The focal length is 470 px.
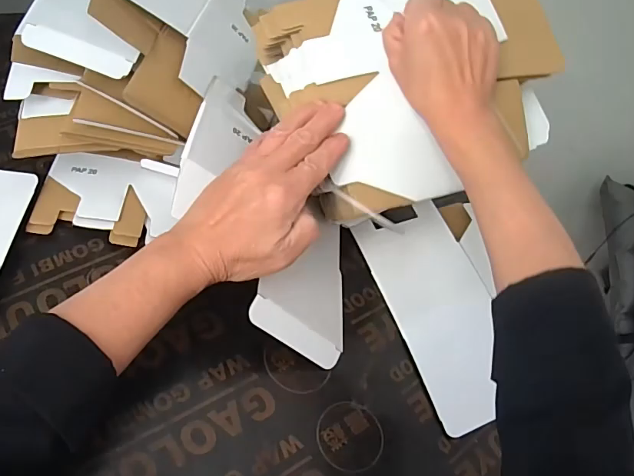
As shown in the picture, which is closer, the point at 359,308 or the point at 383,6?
the point at 383,6

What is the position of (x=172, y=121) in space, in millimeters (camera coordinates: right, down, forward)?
(-125, -108, 406)

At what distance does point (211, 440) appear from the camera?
33.3 cm

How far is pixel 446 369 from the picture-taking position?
44.5 cm

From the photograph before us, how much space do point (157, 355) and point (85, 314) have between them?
117 millimetres

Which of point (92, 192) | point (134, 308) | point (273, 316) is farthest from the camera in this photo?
point (92, 192)

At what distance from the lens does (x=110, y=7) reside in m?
0.39

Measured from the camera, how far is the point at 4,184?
38.5cm

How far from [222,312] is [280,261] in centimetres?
11.3

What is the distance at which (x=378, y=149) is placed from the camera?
0.38m

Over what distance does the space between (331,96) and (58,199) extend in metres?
0.27

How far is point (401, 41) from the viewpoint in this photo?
1.139ft

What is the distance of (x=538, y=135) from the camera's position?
0.45m

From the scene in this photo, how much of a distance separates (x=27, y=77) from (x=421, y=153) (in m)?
0.36

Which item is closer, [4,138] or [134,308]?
[134,308]

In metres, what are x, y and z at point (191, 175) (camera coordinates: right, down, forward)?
(-0.099, -0.052, 0.371)

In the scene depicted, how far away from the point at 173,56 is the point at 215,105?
0.07m

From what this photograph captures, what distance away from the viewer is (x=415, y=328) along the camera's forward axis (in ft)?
1.53

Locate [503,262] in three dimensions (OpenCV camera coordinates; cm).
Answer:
(12.7, 1.2, 30.3)

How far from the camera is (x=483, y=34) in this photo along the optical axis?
32.8 cm

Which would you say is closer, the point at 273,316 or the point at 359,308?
the point at 273,316

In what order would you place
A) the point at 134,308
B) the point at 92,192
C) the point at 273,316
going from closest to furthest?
1. the point at 134,308
2. the point at 273,316
3. the point at 92,192

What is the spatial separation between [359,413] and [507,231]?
0.676 ft
